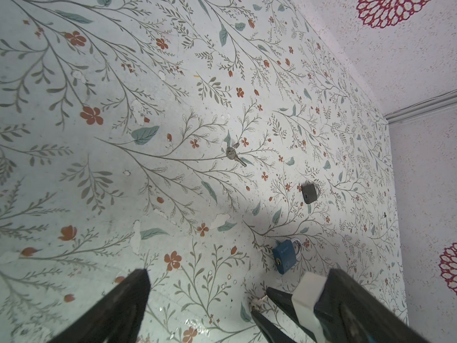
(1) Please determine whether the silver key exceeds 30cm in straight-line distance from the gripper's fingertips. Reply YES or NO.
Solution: NO
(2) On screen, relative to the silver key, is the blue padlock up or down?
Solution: down
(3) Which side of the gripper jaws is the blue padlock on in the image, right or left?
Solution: right
